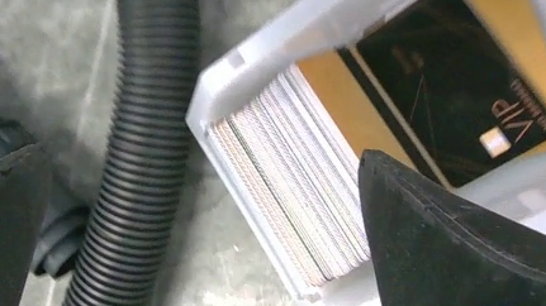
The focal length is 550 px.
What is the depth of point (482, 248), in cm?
8.0
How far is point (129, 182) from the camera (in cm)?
28.9
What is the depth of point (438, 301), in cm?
9.3
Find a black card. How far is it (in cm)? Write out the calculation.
Position in the image: (435, 66)
Endpoints: (400, 14), (500, 164)
Apparent span = sqrt((500 - 400)**2 + (164 - 14)**2) = 180 px
Physical span ~ 8.3 cm
Depth = focal length * physical span / apparent span = 550 * 8.3 / 180 = 25.4 cm
